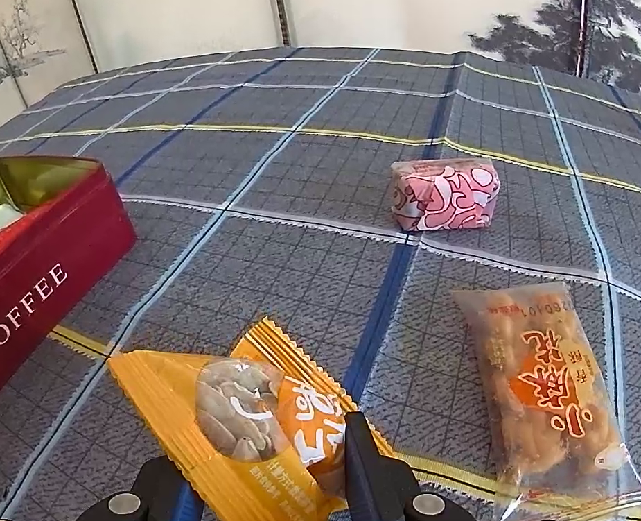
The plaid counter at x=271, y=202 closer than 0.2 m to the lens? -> no
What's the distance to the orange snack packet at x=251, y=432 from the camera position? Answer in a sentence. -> The depth of the orange snack packet at x=251, y=432 is 0.09 m.
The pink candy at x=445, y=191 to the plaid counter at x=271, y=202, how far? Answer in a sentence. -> Measured in 3D, the distance from the pink candy at x=445, y=191 to the plaid counter at x=271, y=202 is 0.10 m.
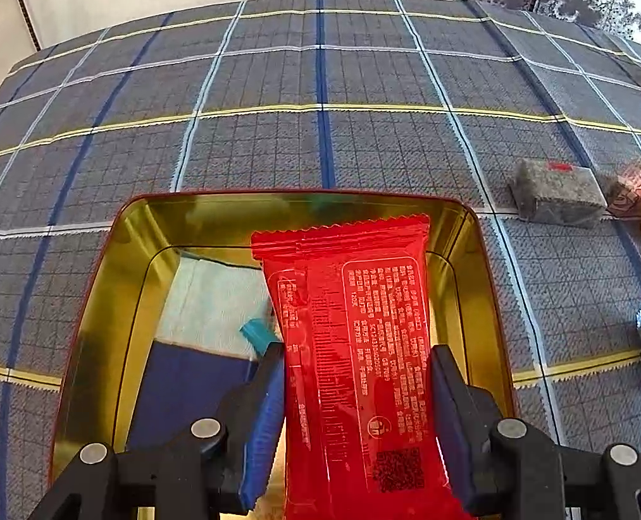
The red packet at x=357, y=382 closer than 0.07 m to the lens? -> no
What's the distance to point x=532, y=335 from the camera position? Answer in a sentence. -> The depth of point x=532, y=335 is 0.19 m.
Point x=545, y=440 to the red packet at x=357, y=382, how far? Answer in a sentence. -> Measured in 3D, the distance from point x=545, y=440 to the red packet at x=357, y=382 is 0.06 m.
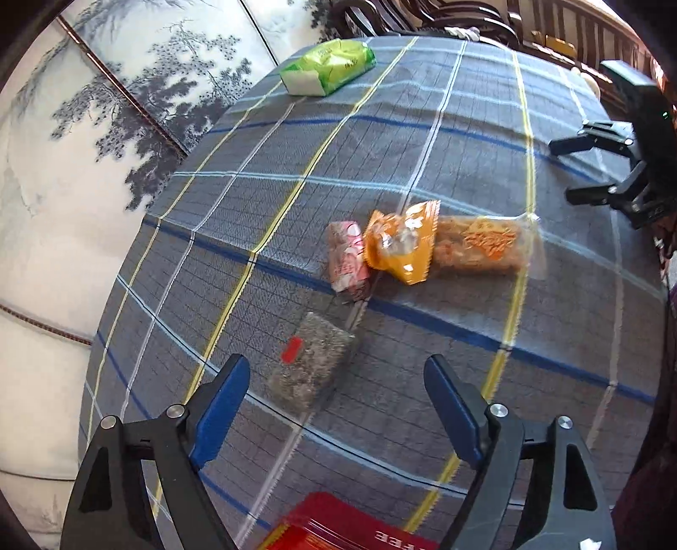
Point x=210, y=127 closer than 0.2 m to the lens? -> no
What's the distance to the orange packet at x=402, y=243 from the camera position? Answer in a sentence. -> The depth of the orange packet at x=402, y=243 is 0.16 m.
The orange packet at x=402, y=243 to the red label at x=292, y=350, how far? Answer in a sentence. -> Measured in 3D, the distance from the orange packet at x=402, y=243 to the red label at x=292, y=350 is 0.10 m.
